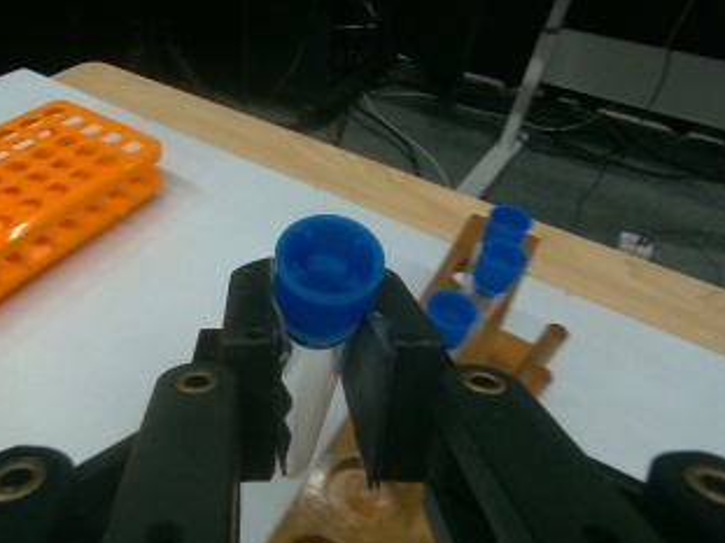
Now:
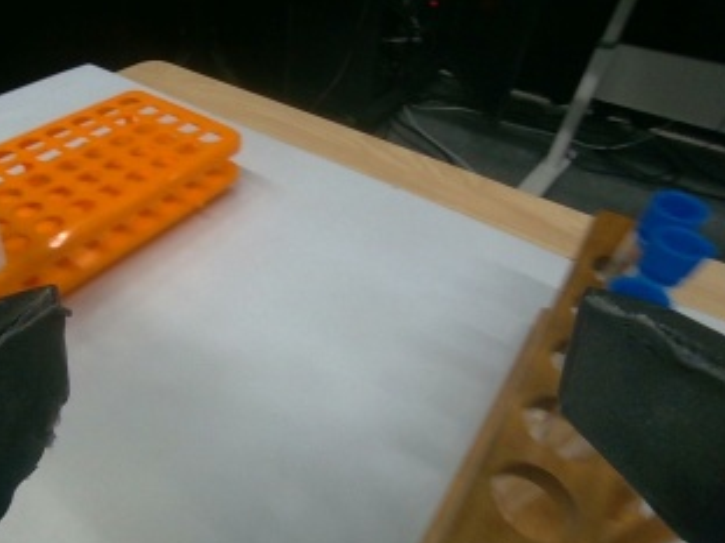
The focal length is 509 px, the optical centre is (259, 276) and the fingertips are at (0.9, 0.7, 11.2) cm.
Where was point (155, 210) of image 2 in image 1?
[77, 221]
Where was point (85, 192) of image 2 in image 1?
[3, 207]
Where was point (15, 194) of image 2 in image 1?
out of view
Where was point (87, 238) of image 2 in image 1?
[7, 252]
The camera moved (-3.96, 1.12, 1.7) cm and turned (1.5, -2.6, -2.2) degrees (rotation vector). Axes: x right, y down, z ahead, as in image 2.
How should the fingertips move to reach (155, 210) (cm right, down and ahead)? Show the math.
In image 1: (77, 221)
Lens distortion: small
With the camera's turn undone = (77, 221) rotated by (-1.5, 2.6, 2.2) degrees = (105, 229)
Disparity in x = 105 - 155 = -50 px
Pixels from centre = 105 - 259 = -154 px
Depth = (focal length * move right - pixels from centre * move ahead) / disparity = (509 * (-3.96) - (-154) * 1.7) / (-50) = (-2015.64 - (-261.8)) / (-50) = -1753.84 / (-50) = 35.1 cm
Right of the camera = (x - centre x) * depth / focal length = (155 - 259) * 35.1 / 509 = -7.2 cm
Down from the camera = (y - centre y) * depth / focal length = (210 - 276) * 35.1 / 509 = -4.6 cm
Offset = (right, down, depth) - fingertips = (-7.2, -4.6, 35.1) - (0.9, 0.7, 11.2) = (-8.1, -5.3, 23.9) cm
Between the fingers? no
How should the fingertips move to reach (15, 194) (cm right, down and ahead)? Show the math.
In image 1: out of view, so can't triangulate
Depth: about 31.8 cm
Right of the camera: about -15.4 cm
Down from the camera: about -5.2 cm
Offset = (right, down, depth) - fingertips = (-15.4, -5.2, 31.8) - (0.9, 0.7, 11.2) = (-16.3, -5.9, 20.6) cm
Between the fingers? no
